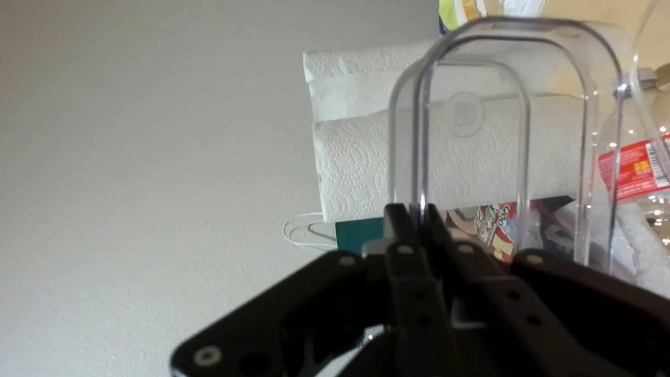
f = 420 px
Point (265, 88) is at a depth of 0.98 m.
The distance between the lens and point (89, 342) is 0.82 m.
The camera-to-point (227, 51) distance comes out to 1.00 m.
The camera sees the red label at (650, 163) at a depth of 0.27 m.
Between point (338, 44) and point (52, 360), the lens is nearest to point (52, 360).
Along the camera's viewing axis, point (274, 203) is 0.89 m out.
